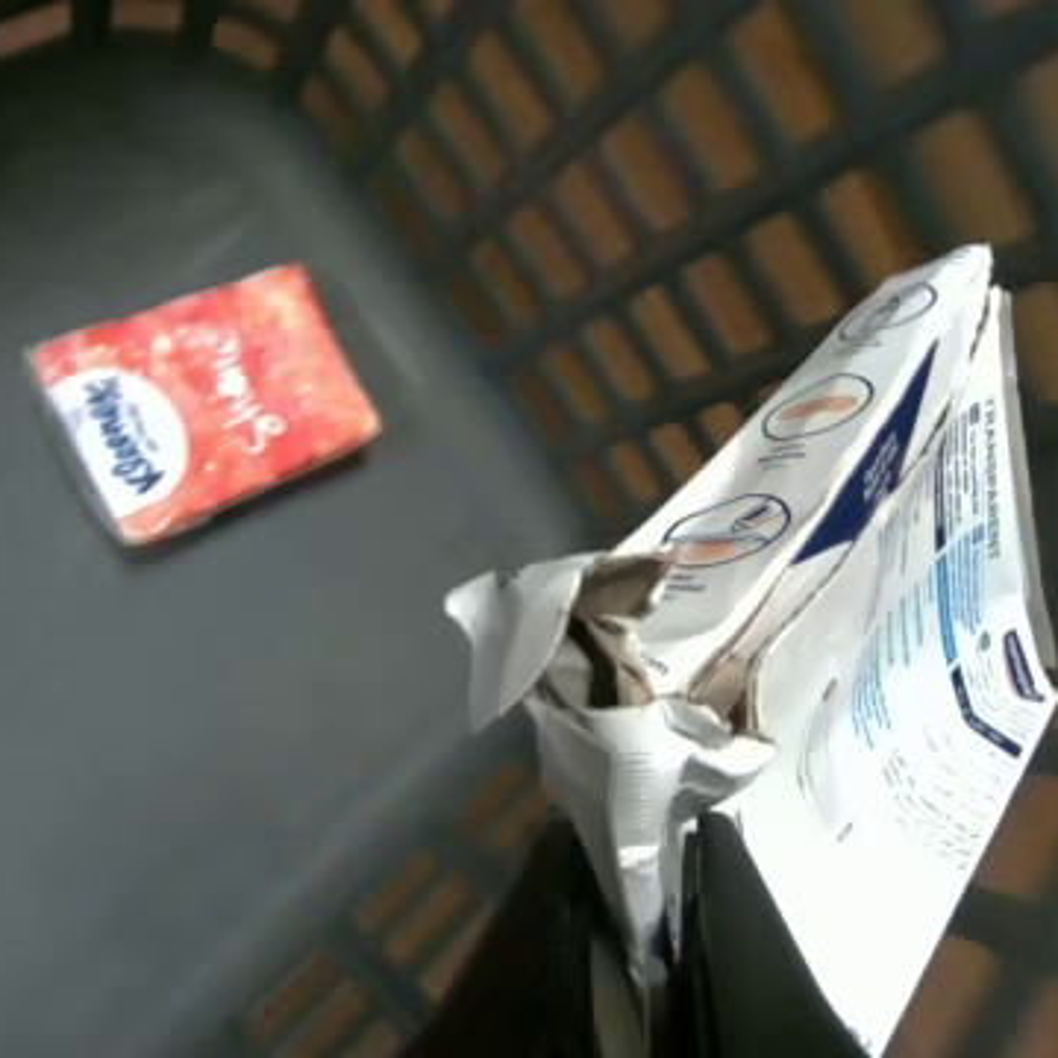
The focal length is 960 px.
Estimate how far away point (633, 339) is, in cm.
24.4
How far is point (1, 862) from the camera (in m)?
0.23
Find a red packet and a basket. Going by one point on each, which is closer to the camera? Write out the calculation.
Red packet: pixel (207, 398), depth ≈ 25.0 cm
Basket: pixel (592, 192), depth ≈ 22.4 cm
Depths: 22.4 < 25.0
Answer: basket
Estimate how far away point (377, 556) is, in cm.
28.2
